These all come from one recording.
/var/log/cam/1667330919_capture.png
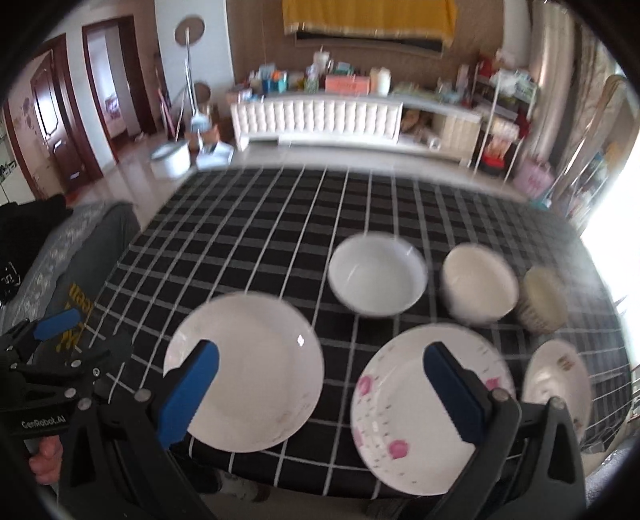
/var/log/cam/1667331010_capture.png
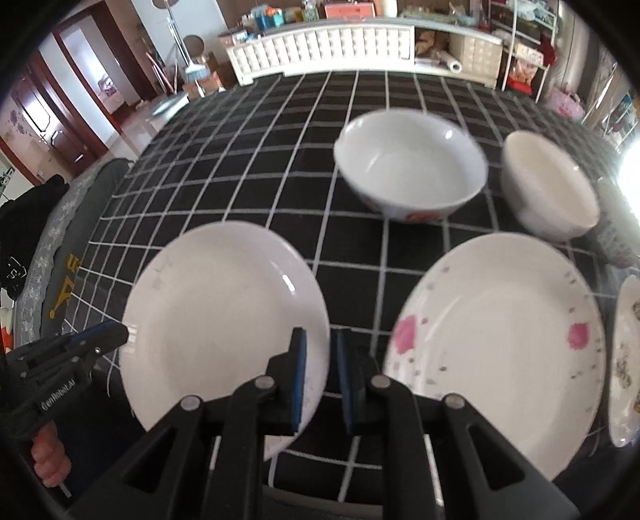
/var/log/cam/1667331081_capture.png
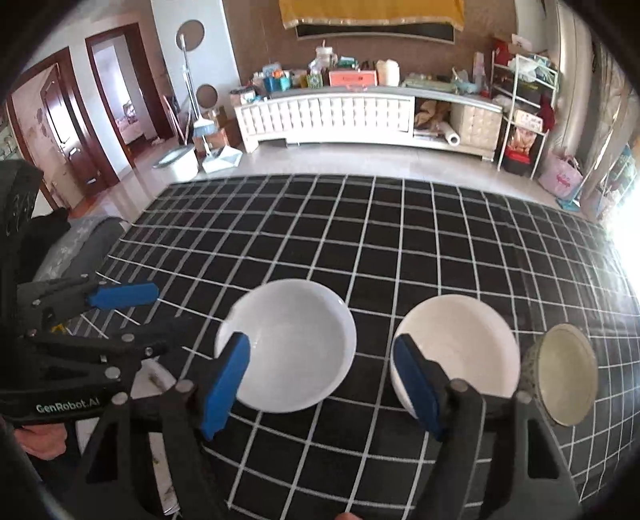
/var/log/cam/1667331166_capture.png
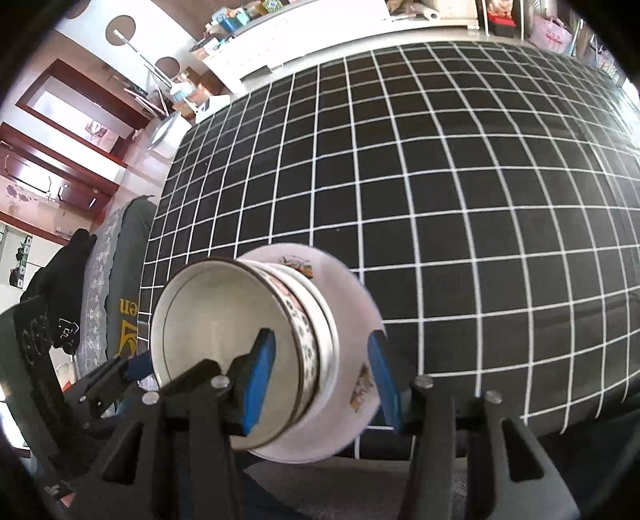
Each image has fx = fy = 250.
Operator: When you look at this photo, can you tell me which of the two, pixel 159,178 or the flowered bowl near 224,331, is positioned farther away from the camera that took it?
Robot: Out of pixel 159,178 and the flowered bowl near 224,331, the one further from the camera is pixel 159,178.
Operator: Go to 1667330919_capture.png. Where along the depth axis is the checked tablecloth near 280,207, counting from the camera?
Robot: The distance between the lens and the checked tablecloth near 280,207 is 43.4 centimeters.
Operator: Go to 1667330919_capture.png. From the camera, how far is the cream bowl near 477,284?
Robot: Looking through the camera, the cream bowl near 477,284 is about 29.1 centimeters away.
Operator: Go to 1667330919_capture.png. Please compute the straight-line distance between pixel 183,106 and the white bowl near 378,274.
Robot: The actual distance between pixel 183,106 and the white bowl near 378,274 is close to 224.3 centimeters.
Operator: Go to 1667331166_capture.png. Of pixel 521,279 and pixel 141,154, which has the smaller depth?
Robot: Measured from the camera, the closer of pixel 521,279 and pixel 141,154 is pixel 521,279.
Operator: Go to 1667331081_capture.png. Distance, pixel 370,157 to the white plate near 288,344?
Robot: The distance of pixel 370,157 from the white plate near 288,344 is about 137.2 centimeters.
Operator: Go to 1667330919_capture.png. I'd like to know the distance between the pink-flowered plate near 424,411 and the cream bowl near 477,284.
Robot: In the real scene, the pink-flowered plate near 424,411 and the cream bowl near 477,284 are separated by 18.9 centimeters, point to point.
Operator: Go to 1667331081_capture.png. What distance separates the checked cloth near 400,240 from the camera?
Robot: Seen from the camera, the checked cloth near 400,240 lies at a depth of 30.6 centimeters.
